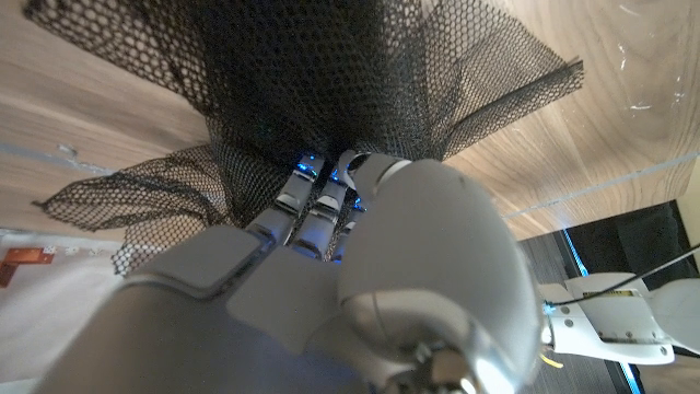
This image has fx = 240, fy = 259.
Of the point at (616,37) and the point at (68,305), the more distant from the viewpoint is the point at (68,305).
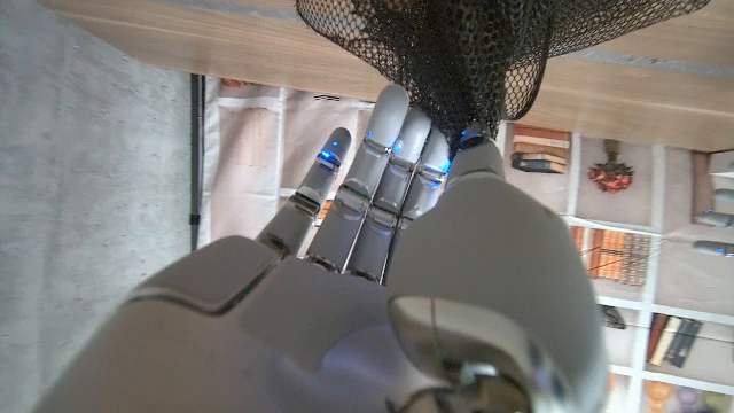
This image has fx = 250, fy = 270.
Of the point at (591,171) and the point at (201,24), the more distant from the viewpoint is the point at (591,171).
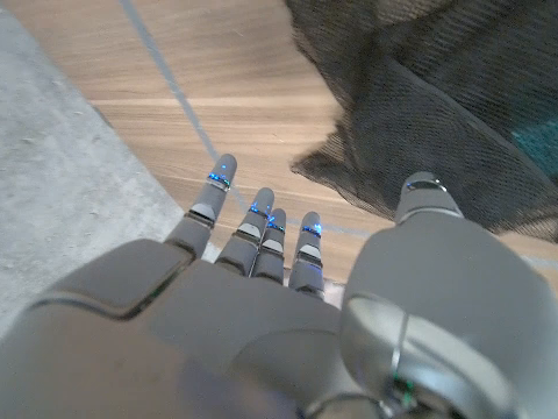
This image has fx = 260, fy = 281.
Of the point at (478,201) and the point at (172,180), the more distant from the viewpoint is the point at (172,180).
